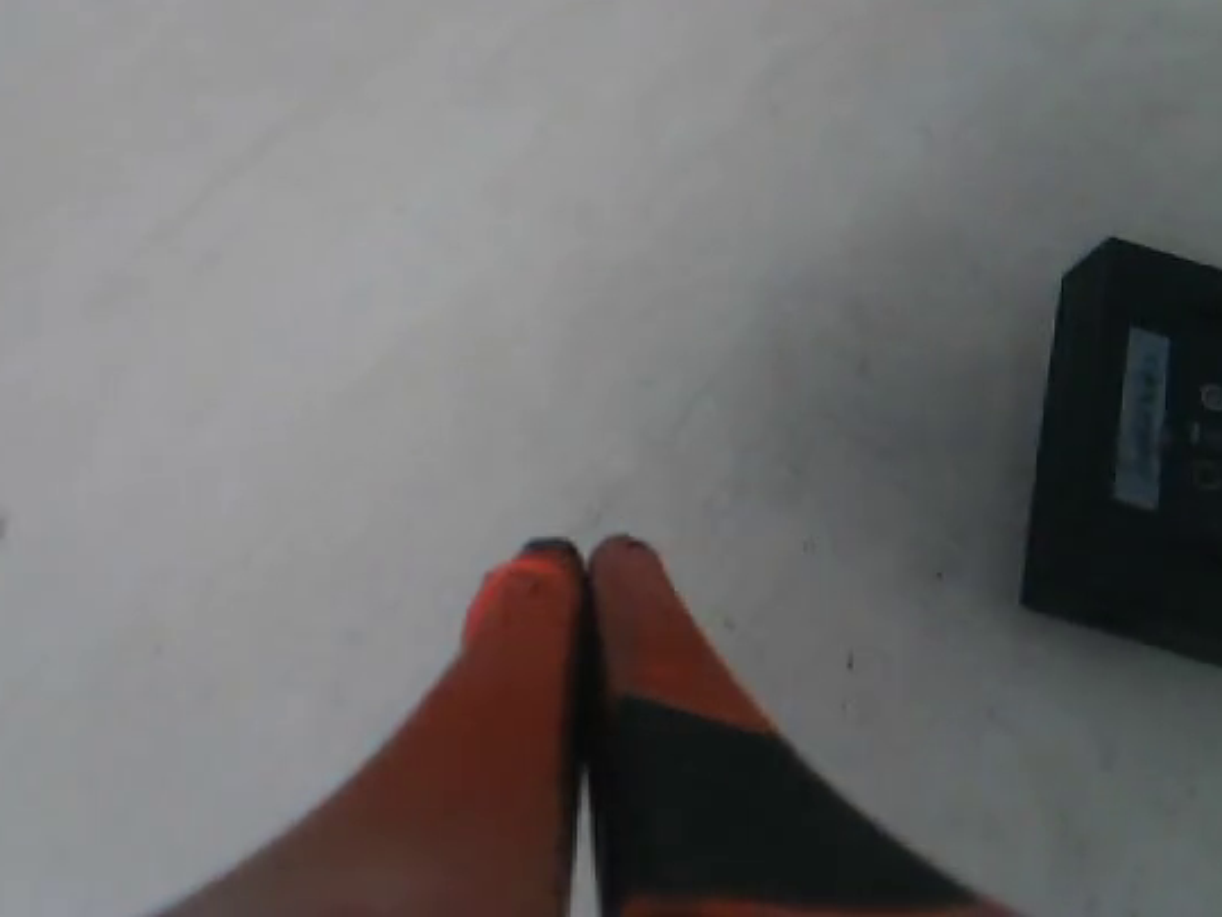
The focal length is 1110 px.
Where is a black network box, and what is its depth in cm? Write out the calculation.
Location: (1168, 508)
Edges: (1162, 646), (1206, 269)
Span in pixels = √((1206 - 1162)² + (646 - 269)²) = 380 px
True span ≈ 8.1 cm
Distance from the camera = focal length × true span / span in pixels = 1110 × 8.1 / 380 = 23.7 cm
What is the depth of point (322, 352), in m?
0.25
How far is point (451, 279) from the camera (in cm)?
26.0
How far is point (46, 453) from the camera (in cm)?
23.5
